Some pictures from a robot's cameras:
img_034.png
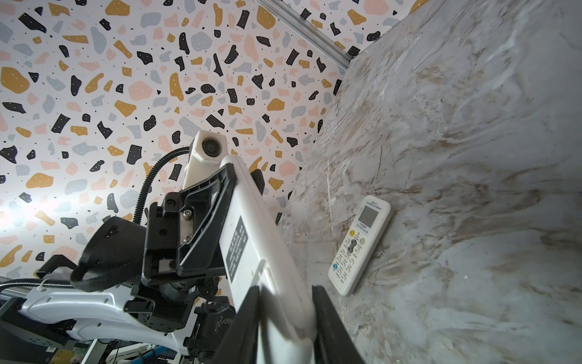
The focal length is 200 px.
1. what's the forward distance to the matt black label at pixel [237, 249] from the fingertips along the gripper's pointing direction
The gripper's remaining advance to be level with the matt black label at pixel [237, 249] is 30 mm.
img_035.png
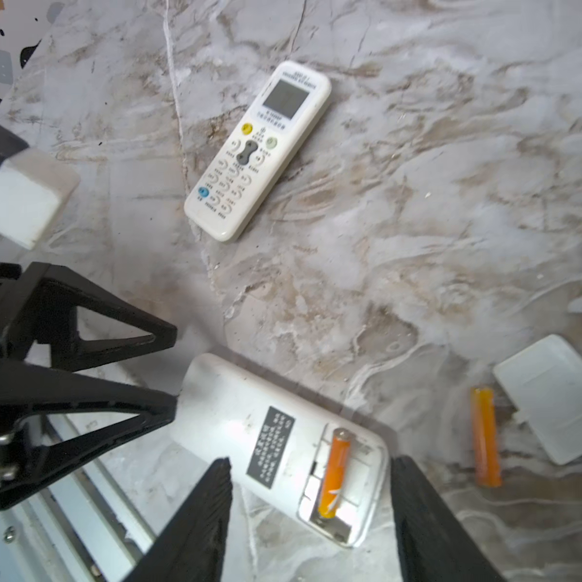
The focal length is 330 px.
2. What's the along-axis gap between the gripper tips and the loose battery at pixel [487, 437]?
The forward offset of the loose battery at pixel [487, 437] from the gripper's fingertips along the gripper's pointing direction is 50 mm.
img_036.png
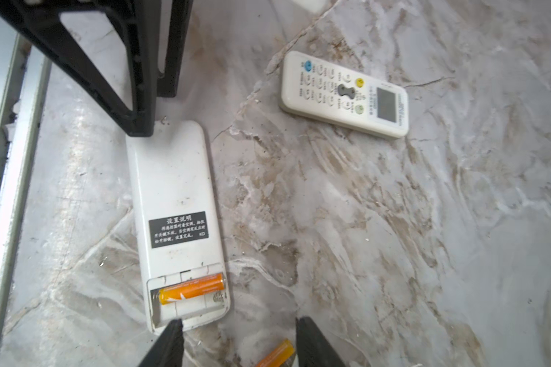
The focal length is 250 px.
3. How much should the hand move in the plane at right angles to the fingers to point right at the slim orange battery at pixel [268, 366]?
The in-plane displacement between the gripper axis and the slim orange battery at pixel [268, 366] amounts to 21 mm right and 93 mm down.
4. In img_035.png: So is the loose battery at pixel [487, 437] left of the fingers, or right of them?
In the photo, the loose battery at pixel [487, 437] is found to the right of the gripper.
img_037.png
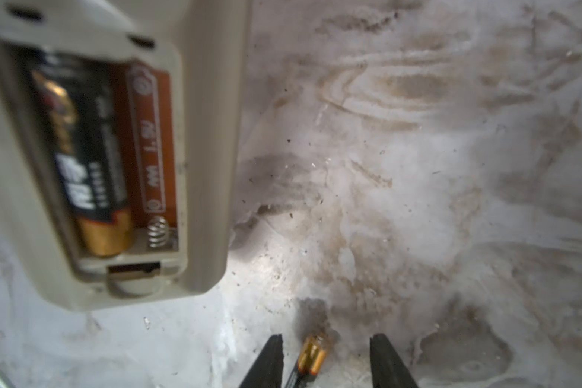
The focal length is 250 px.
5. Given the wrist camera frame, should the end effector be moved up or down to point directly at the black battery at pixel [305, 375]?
In the wrist camera frame, the gripper points at the black battery at pixel [305, 375] by going down.
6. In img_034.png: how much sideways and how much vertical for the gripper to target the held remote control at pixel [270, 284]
To point right at the held remote control at pixel [270, 284], I need to shift 6 mm left and 11 mm up.
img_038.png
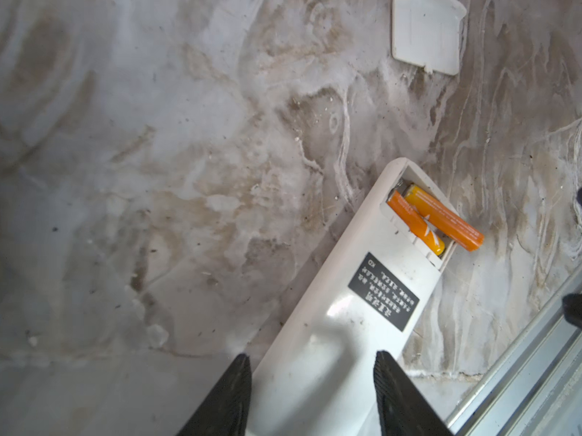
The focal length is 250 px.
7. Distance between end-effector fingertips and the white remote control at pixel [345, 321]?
Distance from the fingertips to the white remote control at pixel [345, 321]: 23 mm.
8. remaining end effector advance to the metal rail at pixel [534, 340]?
Ignoring sideways offset, the metal rail at pixel [534, 340] is ahead of the fingertips along the tool axis by 67 mm.
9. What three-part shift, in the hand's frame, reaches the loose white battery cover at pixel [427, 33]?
My fingers reach the loose white battery cover at pixel [427, 33] once I move 68 mm right, 118 mm up and 111 mm forward.
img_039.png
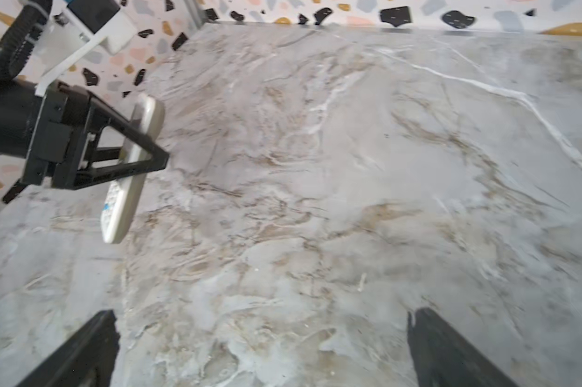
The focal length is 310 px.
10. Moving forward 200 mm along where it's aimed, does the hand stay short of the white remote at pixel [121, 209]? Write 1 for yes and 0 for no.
0
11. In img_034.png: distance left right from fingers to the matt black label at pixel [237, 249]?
Compared with the fingertips, the matt black label at pixel [237, 249] sits off to the side by 28 mm left.
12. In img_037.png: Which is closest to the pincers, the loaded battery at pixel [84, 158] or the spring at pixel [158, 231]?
The jaws are nearer to one of the loaded battery at pixel [84, 158] and the spring at pixel [158, 231], namely the spring.
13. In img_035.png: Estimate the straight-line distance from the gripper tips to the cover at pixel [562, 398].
The separation between the fingertips and the cover at pixel [562, 398] measures 140 mm.
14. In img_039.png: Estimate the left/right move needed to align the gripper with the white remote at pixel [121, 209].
The TCP must translate sideways to align with the white remote at pixel [121, 209], by 125 mm left.
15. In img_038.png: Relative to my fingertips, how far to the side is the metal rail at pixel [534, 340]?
The sideways correction needed to align the end effector with the metal rail at pixel [534, 340] is 170 mm right.
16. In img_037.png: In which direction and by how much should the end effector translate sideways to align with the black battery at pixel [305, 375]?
The sideways correction needed to align the end effector with the black battery at pixel [305, 375] is 8 mm left.
